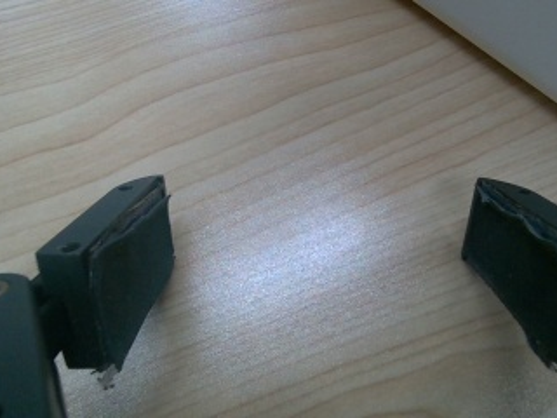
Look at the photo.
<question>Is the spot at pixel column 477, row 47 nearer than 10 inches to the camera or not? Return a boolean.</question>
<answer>true</answer>
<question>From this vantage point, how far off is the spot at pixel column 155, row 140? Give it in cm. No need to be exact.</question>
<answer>15</answer>
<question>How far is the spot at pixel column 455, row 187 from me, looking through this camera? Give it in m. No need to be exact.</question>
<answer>0.13</answer>
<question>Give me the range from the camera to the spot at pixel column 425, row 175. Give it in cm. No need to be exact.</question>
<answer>14</answer>
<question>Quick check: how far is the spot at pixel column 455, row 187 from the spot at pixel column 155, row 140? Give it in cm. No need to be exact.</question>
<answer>11</answer>
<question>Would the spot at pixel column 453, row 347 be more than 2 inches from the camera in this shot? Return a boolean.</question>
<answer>true</answer>
